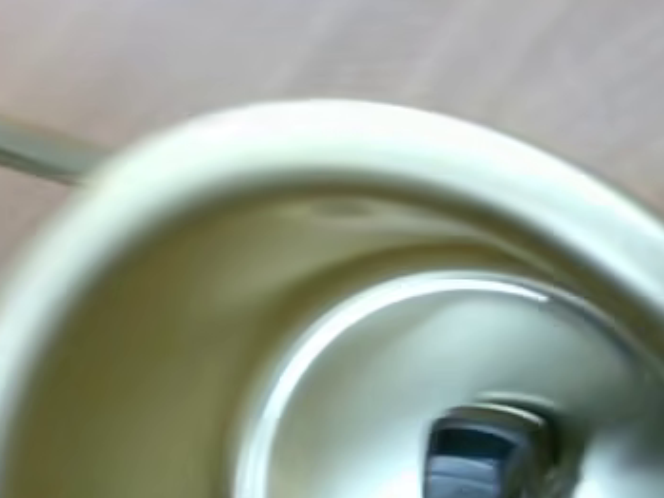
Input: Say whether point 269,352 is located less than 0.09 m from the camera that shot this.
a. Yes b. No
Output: b. No
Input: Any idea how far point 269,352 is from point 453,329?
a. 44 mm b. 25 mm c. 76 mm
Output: a. 44 mm
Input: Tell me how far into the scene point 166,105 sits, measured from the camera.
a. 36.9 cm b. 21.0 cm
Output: b. 21.0 cm
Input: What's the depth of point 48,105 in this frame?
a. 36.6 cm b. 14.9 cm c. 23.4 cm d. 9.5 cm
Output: c. 23.4 cm
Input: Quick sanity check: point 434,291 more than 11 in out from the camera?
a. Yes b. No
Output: b. No
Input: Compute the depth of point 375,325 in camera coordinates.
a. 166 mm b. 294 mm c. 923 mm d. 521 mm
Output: a. 166 mm
